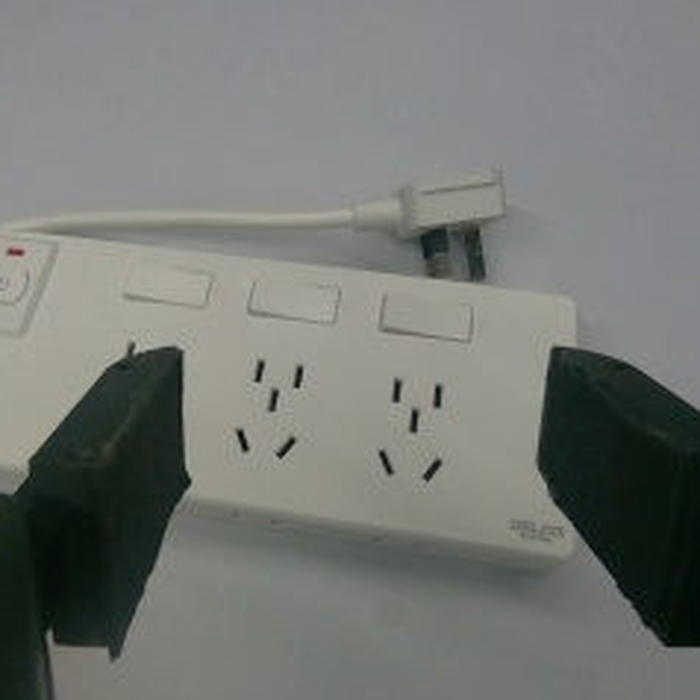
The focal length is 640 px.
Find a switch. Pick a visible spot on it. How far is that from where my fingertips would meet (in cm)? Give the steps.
Where the fingertips would meet: at (355, 389), depth ≈ 11.2 cm
Switch: at (425, 316), depth ≈ 20.9 cm
Forward = object depth - fingertip depth = 20.9 - 11.2 = 9.7 cm
Right of the fingertips ≈ 3.0 cm
Down from the fingertips ≈ -1.8 cm
Distance = √(forward² + right² + down²) = √(9.7² + 3.0² + (-1.8)²) = 10.3 cm
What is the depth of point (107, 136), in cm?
28.4
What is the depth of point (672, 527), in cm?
7.1
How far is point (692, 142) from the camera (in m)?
0.267
